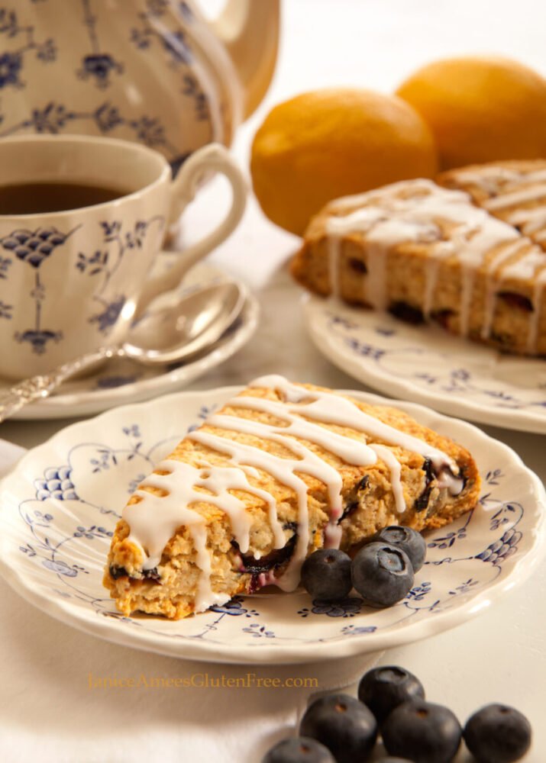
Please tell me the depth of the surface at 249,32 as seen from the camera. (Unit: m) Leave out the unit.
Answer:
0.571
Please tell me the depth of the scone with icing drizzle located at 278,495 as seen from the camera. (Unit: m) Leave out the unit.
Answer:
0.371
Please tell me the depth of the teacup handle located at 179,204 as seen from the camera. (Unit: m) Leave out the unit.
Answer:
0.510
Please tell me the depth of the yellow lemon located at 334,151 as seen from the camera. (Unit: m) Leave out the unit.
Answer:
0.551
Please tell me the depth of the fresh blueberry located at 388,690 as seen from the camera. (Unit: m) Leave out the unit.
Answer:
0.331
